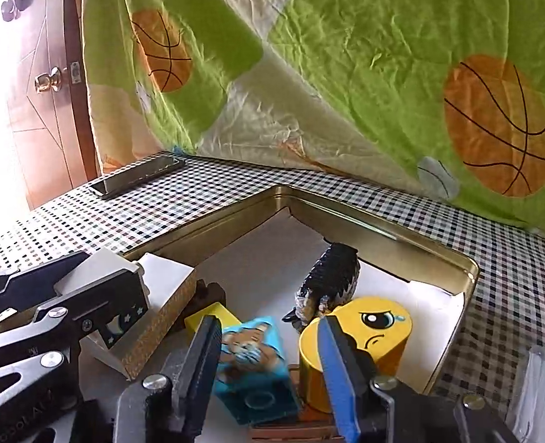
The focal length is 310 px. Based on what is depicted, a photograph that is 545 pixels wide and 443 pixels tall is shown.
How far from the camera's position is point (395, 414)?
0.196 feet

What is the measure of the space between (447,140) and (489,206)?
105 mm

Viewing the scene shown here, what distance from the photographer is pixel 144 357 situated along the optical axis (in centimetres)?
14.9

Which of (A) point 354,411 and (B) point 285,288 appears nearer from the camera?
(A) point 354,411

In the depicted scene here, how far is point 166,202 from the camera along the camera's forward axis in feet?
1.259

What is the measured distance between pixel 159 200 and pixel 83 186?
0.189m

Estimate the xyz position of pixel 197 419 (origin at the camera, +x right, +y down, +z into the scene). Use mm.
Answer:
(-20, 53, 68)

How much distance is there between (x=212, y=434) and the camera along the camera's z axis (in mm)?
129

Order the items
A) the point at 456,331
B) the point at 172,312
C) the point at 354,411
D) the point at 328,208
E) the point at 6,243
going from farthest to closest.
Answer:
the point at 6,243 > the point at 328,208 > the point at 172,312 > the point at 456,331 > the point at 354,411

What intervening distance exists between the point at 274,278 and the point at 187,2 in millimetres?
446

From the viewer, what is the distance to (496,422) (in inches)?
1.98

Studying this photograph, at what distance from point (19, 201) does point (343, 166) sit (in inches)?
58.96

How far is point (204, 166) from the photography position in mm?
505

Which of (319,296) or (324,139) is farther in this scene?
(324,139)

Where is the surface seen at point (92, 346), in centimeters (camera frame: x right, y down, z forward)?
(-10.1, 6.8, 13.9)

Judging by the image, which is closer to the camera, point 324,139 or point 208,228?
point 208,228

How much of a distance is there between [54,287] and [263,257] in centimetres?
17.1

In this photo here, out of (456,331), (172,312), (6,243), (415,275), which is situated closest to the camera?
(456,331)

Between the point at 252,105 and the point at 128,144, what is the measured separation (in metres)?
0.340

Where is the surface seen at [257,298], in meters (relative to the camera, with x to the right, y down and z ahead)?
(-0.011, 0.057, 0.224)

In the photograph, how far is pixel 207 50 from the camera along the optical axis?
0.415 m

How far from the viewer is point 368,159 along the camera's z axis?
0.402 meters

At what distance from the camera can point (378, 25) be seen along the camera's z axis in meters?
0.287
